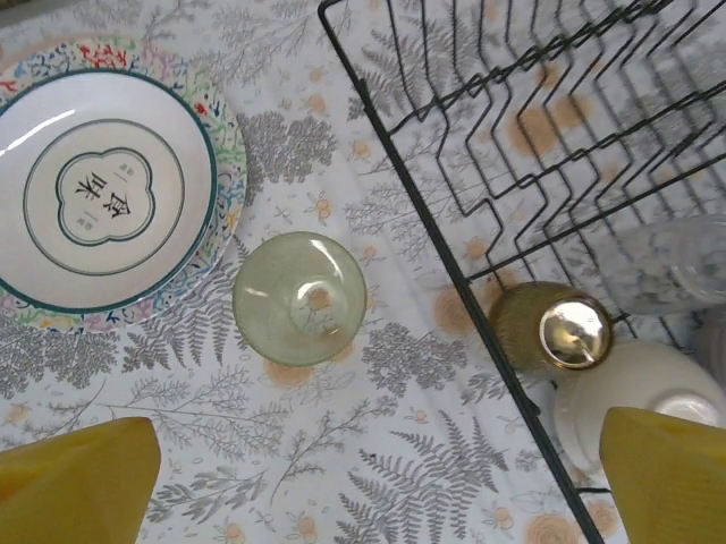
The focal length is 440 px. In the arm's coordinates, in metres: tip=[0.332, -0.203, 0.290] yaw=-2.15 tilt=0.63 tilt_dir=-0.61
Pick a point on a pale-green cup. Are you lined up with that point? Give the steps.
Pale-green cup: pixel (300, 297)
Spot straight below the gripper: (367, 372)
Offset right in the picture ≈ -0.039 m
Offset up in the picture ≈ 0.049 m
Picture right, in the arm's axes = (cos(yaw), sin(yaw)) = (cos(-2.15), sin(-2.15)) = (-0.547, -0.837)
Picture up, in the arm's axes = (-sin(yaw), cos(yaw)) = (0.837, -0.547)
Move = offset right × picture right + offset up × picture up = -0.039 × (-0.547, -0.837) + 0.049 × (0.837, -0.547) = (0.062, 0.006) m
Target = tip + move = (0.332, -0.203) + (0.062, 0.006) = (0.394, -0.197) m
Length of the move = √(0.062² + 0.006²) = 0.062 m
Lined up (within 0.02 m)? 0.062 ≥ 0.02, so no
